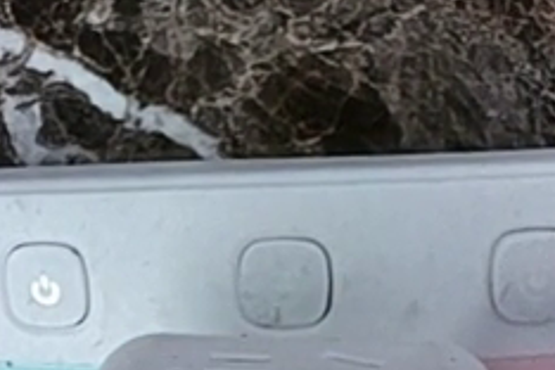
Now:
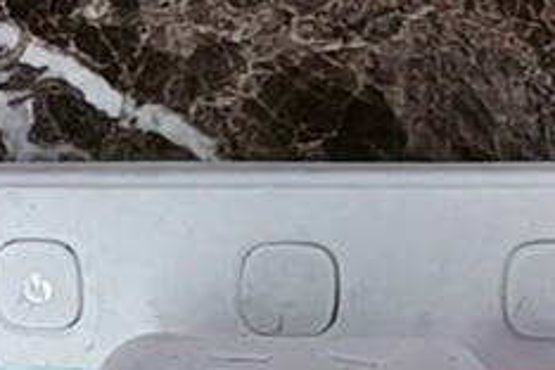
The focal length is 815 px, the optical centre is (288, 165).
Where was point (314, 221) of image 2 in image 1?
[311, 220]
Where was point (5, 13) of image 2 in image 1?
[11, 19]
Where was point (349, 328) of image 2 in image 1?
[342, 317]
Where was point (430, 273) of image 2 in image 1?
[423, 268]
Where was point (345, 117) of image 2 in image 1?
[341, 114]
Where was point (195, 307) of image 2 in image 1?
[200, 303]
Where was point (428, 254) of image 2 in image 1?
[420, 250]
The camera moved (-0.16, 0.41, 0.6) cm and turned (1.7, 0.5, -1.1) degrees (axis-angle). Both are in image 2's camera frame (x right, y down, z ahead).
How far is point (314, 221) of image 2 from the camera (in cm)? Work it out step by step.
Match in image 1: (311, 220)
Lens distortion: small
Without the rotation = (311, 220) rotated by (-1.7, -0.5, 1.1) degrees = (303, 245)
Shift in y = 245 - 221 = 24 px
Pixels from centre = 245 - 165 = 80 px
Depth = (focal length * move down - pixels from centre * move ahead) / shift = (815 * 0.41 - 80 * 0.6) / 24 = (334.15 - 48) / 24 = 286.15 / 24 = 11.9 cm
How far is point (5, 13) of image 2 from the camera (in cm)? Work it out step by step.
Match in image 1: (11, 19)
Lens distortion: too large to triangulate
Depth ~ 15.6 cm
